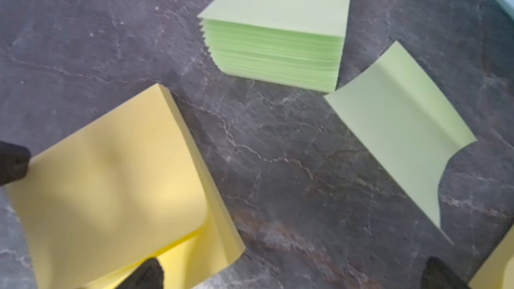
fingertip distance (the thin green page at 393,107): 78 mm
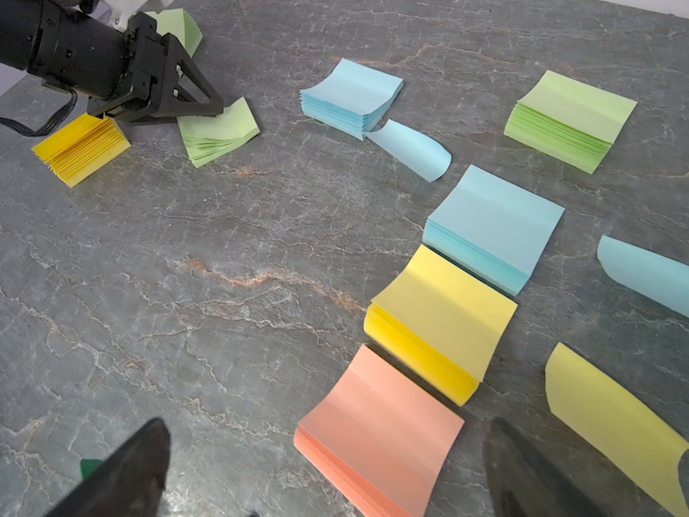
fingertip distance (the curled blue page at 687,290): 280 mm
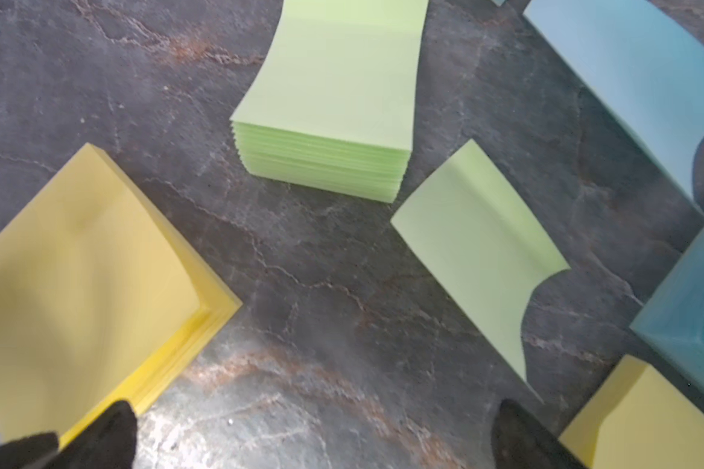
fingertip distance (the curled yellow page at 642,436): 105 mm
